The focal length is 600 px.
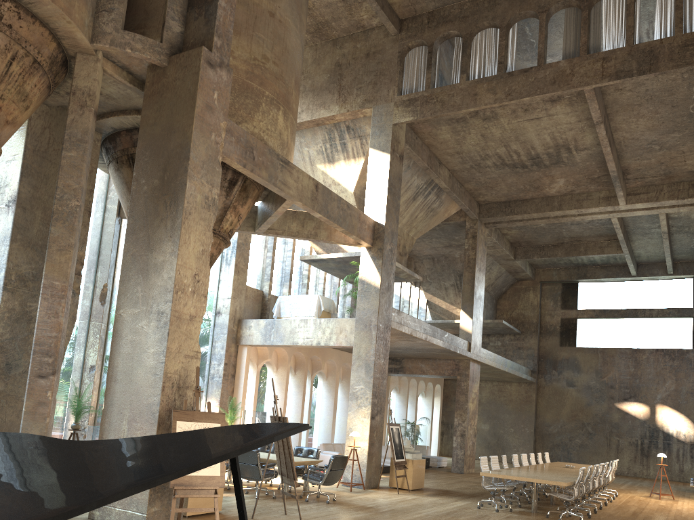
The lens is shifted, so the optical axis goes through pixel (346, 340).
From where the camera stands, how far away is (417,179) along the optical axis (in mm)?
18180

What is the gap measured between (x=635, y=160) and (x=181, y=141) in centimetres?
1363

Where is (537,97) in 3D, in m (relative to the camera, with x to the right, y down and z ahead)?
(4.12, -5.27, 12.92)

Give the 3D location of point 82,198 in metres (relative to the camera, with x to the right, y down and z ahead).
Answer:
(-3.65, -1.97, 8.22)

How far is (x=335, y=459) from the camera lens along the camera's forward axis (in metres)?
10.9

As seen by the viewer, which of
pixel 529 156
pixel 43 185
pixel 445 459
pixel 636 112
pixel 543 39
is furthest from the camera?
pixel 445 459

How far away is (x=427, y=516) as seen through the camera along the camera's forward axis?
34.0 ft

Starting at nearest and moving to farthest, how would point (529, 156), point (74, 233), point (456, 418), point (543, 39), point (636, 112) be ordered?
point (74, 233), point (543, 39), point (636, 112), point (529, 156), point (456, 418)

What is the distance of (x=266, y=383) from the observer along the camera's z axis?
55602 millimetres

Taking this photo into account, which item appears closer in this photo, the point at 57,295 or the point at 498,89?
the point at 57,295

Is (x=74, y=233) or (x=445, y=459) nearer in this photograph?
(x=74, y=233)

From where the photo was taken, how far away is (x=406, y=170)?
17574 mm

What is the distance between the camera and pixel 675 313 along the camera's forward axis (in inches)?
1018

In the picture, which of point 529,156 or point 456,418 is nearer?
point 529,156

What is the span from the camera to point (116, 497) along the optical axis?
39.7 inches

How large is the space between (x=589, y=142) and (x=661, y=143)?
1.78m

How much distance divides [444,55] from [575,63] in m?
6.92

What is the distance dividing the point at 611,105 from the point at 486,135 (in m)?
3.16

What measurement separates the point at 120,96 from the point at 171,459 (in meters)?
9.98

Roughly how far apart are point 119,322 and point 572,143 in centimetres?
1311

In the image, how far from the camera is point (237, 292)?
1659 cm

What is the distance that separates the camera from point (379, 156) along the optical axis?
14.6m

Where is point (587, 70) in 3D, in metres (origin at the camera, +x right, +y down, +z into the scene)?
(5.01, -5.62, 12.37)
